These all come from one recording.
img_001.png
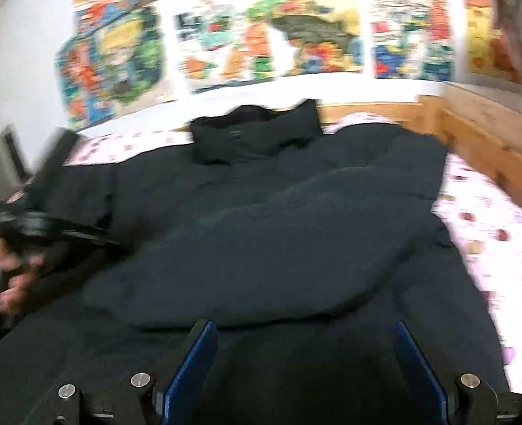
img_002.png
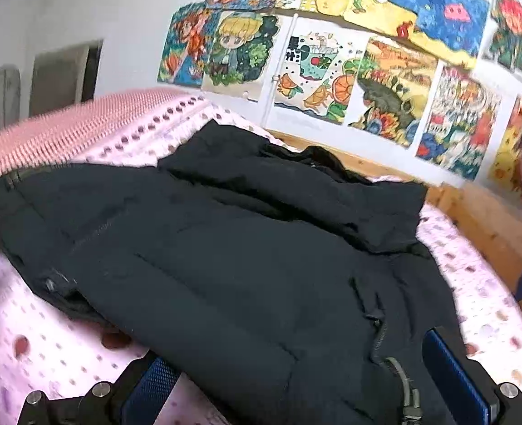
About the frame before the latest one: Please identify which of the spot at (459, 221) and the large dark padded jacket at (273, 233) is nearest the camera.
The large dark padded jacket at (273, 233)
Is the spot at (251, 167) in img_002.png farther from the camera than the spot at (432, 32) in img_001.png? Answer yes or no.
No
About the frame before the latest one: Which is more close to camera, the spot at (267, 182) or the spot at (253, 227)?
The spot at (253, 227)
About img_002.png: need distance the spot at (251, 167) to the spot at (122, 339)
32.1 centimeters
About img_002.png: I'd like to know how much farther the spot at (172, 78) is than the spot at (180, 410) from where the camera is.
94.7 centimeters
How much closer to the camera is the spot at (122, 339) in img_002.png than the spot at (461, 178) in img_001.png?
14.9 centimeters
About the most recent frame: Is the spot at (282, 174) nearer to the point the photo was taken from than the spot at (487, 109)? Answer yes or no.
Yes
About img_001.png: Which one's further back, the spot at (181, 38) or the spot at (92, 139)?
The spot at (181, 38)
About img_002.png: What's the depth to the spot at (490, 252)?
48.9 centimeters
